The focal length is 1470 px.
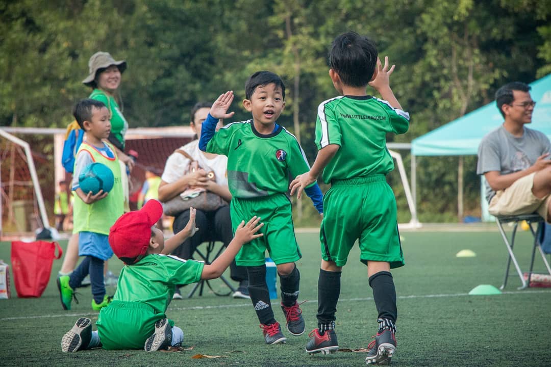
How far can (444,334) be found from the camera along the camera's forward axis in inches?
334

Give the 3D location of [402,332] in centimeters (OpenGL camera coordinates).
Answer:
(75, -88, -873)

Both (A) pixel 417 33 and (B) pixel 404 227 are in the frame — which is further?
(A) pixel 417 33

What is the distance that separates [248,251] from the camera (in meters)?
8.43

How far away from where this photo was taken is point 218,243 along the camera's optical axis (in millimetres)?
28094

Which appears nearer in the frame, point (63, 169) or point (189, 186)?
point (189, 186)

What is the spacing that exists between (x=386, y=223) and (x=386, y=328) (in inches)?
26.9

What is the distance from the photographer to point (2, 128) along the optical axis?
32.5m

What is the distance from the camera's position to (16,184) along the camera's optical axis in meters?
40.3

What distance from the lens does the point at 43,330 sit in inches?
372

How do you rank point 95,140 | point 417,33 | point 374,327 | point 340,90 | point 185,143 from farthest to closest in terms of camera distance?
point 417,33
point 185,143
point 95,140
point 374,327
point 340,90

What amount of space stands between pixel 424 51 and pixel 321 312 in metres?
49.0

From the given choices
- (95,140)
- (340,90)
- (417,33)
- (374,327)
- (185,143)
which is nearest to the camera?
(340,90)

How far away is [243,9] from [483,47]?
489 inches

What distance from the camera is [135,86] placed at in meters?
58.3

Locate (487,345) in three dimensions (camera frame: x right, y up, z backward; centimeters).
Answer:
(111, -85, -771)

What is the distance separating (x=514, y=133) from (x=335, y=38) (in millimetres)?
6360

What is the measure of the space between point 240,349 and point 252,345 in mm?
287

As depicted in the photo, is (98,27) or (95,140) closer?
(95,140)

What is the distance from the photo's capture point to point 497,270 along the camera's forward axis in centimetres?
1619

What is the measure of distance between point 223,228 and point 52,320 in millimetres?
2744

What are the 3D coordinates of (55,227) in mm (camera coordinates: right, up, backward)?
(-6014, -1206, -40281)

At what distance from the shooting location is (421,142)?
35.3 meters
